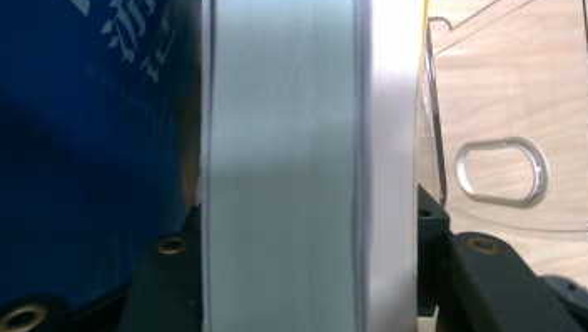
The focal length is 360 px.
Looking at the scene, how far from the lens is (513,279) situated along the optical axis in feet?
0.214

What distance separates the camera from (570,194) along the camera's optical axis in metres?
0.343

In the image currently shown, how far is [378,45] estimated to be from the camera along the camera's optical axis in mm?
52

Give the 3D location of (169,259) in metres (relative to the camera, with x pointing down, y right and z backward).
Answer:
(0.019, -0.025, -0.072)

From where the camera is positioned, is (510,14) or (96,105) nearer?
(96,105)

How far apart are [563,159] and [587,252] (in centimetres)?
9.0

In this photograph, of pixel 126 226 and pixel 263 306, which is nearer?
pixel 263 306

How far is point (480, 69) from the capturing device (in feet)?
1.056

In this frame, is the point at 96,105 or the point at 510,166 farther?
the point at 510,166

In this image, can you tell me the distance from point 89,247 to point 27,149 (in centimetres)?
2.8

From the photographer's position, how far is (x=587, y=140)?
1.133 feet

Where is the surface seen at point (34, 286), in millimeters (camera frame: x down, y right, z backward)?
(24, -52, -69)

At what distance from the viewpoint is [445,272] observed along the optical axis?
7.6cm

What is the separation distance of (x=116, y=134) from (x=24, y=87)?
2.7cm

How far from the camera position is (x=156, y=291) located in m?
0.062

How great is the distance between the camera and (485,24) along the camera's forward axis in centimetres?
32.2

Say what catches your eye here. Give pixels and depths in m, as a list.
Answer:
- yellow-covered book (286, 130): 0.052 m
- blue book (44, 130): 0.070 m
- stand (520, 89): 0.330 m
